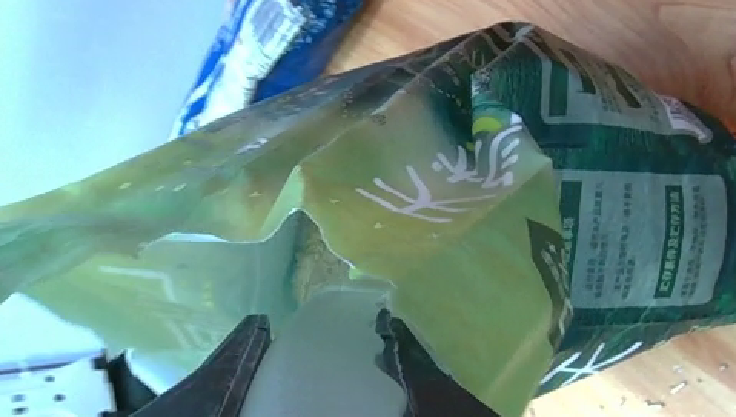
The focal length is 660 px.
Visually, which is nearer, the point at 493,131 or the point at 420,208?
the point at 420,208

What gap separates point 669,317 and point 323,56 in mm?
326

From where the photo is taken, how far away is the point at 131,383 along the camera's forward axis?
527 millimetres

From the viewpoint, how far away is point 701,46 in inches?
10.87

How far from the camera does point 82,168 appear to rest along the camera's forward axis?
2.464 ft

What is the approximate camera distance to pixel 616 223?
214 millimetres

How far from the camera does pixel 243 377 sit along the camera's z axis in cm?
10.1

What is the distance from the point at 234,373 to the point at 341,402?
0.072 feet

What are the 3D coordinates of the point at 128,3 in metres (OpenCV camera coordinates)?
(-0.251, -0.213, 0.683)

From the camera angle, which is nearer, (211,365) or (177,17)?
(211,365)

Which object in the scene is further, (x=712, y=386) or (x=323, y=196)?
(x=712, y=386)

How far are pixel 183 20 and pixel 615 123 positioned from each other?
603mm

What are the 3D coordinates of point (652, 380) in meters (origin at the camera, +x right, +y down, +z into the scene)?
(0.123, 0.075, 0.292)

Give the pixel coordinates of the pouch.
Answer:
[535,225]

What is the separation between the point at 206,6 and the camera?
72.7 cm

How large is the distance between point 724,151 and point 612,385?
12.1cm

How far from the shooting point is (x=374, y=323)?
12.2cm

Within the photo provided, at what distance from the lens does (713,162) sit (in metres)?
0.237
